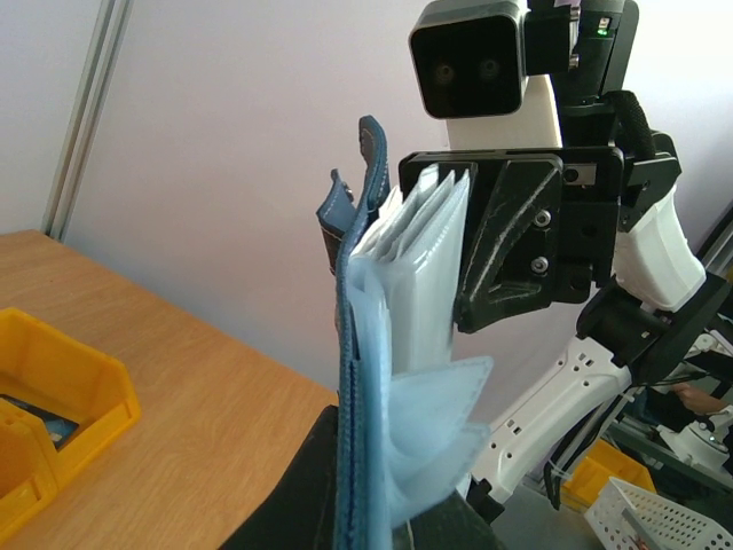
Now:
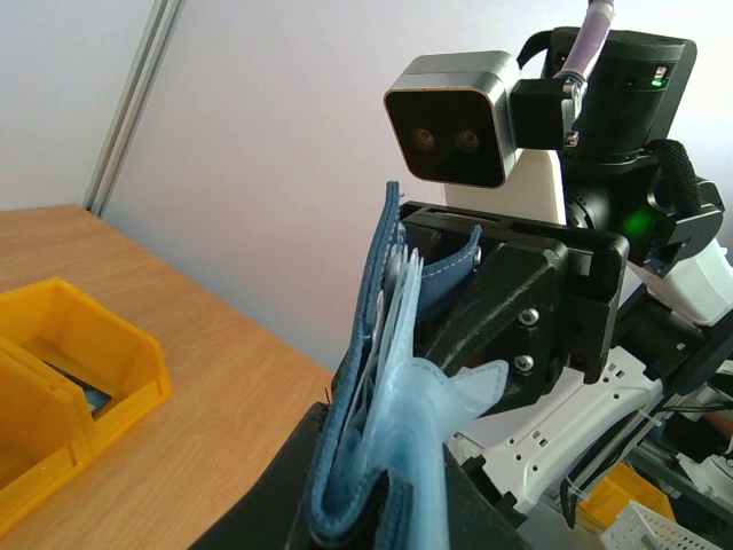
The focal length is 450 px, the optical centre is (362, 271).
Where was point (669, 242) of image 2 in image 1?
moved
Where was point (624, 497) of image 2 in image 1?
[605, 474]
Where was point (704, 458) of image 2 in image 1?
[683, 428]
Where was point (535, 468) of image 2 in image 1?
[509, 455]
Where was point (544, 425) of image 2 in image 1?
[518, 414]
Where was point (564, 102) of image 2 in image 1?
moved
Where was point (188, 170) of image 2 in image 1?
[147, 186]
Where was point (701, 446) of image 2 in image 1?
[681, 415]
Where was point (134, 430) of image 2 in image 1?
[104, 455]
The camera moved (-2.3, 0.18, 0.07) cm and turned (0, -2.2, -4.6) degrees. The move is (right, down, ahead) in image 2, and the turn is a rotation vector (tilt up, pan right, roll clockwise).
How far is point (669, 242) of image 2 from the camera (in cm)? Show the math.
Match in image 1: it moved, so can't triangulate
Depth by eye ≈ 24.2 cm
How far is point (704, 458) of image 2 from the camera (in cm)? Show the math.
Match in image 1: (683, 428)
Lens distortion: small
Corrected for the turn = (683, 428) rotated by (0, 2.2, 4.6) degrees = (696, 459)
Parallax in x = 696 − 704 = -8 px, too small to triangulate
Depth by eye ≈ 125.5 cm
